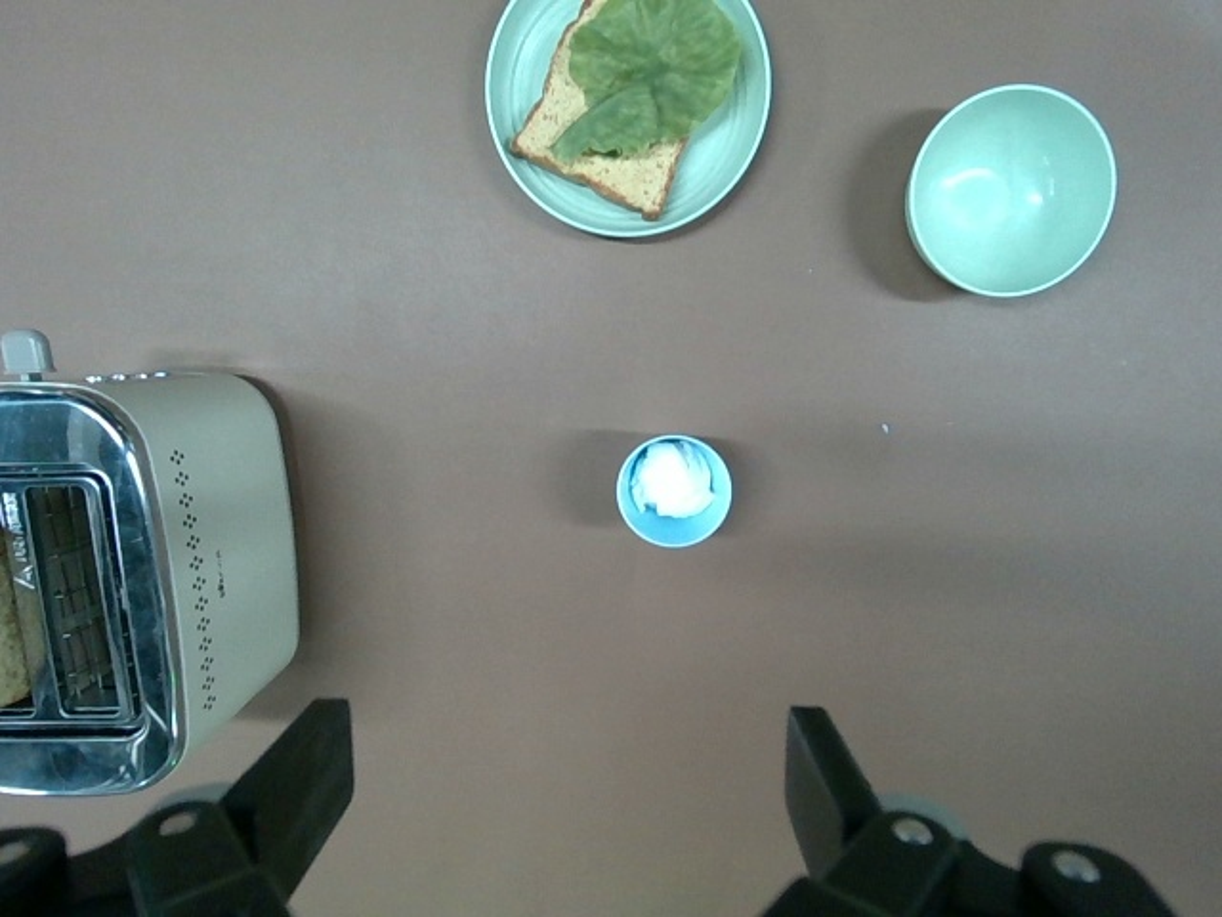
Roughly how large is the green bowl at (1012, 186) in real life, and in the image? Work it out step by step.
Actual size ≈ 13.4 cm
Opposite edges: (923, 145), (1100, 234)
Size in pixels = √((1100 − 923)² + (234 − 145)²) = 198 px
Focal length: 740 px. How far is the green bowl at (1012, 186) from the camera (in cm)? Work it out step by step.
Depth = focal length × actual size ÷ size in pixels = 740 × 13.4 ÷ 198 = 50.1 cm
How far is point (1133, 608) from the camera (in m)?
0.584
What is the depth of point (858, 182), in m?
0.539
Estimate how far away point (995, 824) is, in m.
0.617
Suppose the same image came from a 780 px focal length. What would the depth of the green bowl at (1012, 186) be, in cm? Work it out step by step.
Depth = focal length × actual size ÷ size in pixels = 780 × 13.4 ÷ 198 = 52.8 cm
